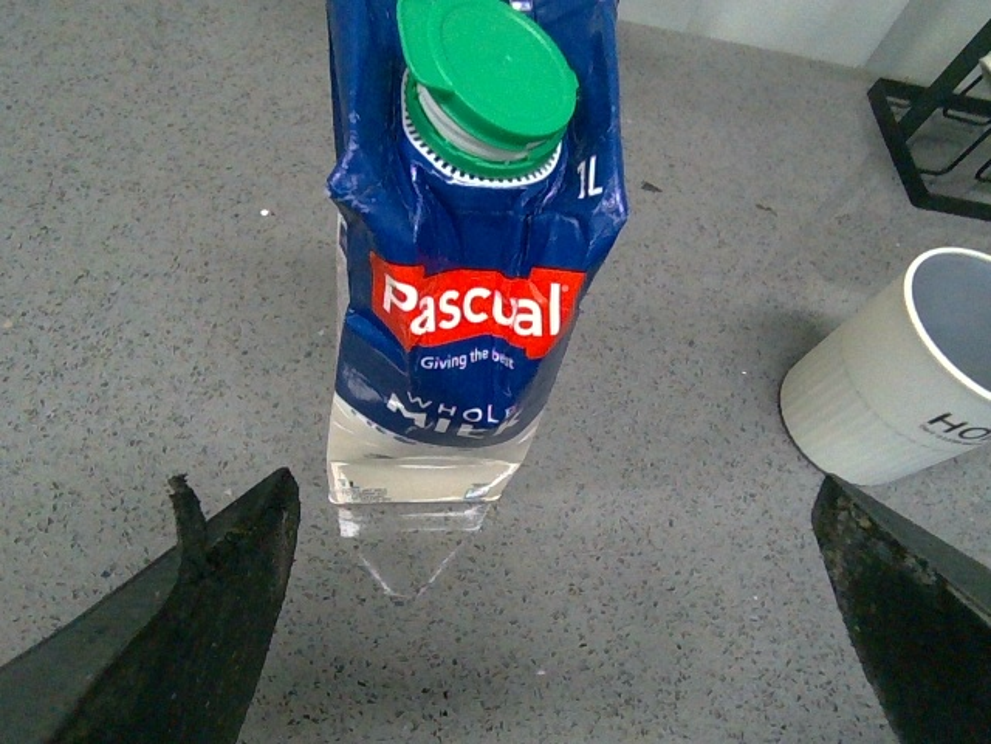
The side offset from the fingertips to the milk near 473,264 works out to 0.015 metres to the left.
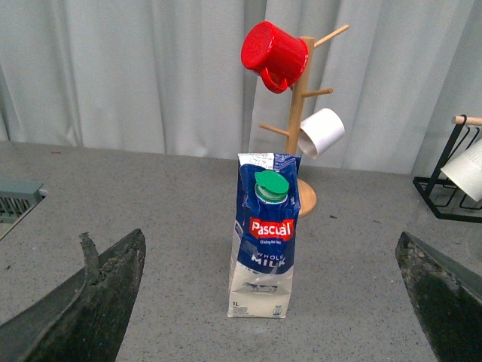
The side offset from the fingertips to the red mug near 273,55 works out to 0.033 metres to the right.
